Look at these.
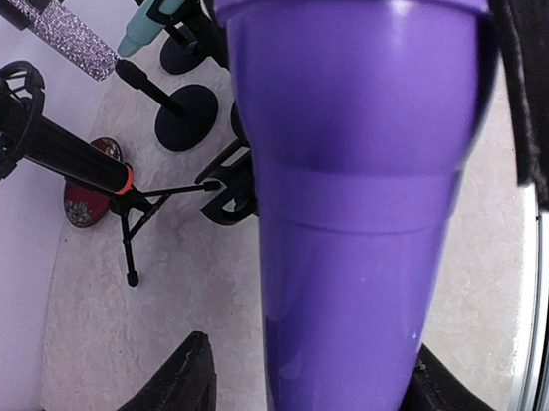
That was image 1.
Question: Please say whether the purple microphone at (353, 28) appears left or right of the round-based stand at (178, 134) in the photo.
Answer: Right.

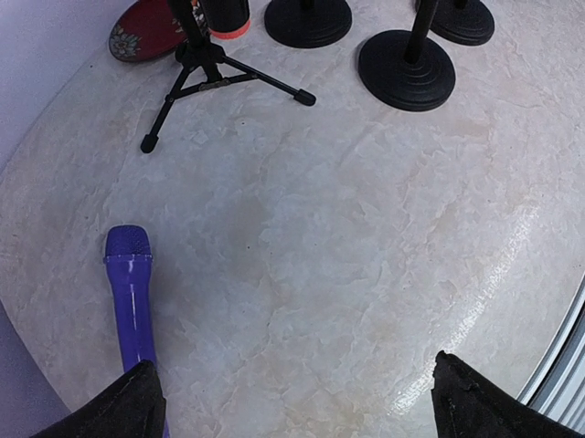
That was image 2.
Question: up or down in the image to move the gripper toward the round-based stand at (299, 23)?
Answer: Up.

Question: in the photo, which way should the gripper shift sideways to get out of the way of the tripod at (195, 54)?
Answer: Right.

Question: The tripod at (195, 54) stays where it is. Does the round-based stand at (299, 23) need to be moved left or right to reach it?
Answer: Left.

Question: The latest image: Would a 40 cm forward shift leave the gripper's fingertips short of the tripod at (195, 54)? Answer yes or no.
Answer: No.

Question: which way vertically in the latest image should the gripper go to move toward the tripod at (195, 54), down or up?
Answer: Up.

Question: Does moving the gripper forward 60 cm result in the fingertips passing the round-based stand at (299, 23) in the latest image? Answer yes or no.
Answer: Yes.

